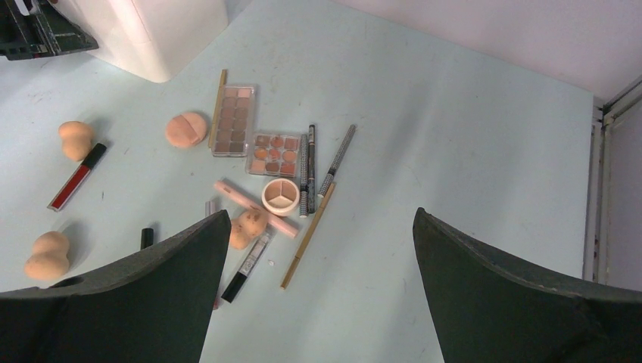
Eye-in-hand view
1. After releasing the makeup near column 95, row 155, which way in the camera image should the wrist move to get to the round compact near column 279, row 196, right or left?
Right
2. With x set to the makeup's center column, would img[:, x:] contain the round compact's center?
Yes
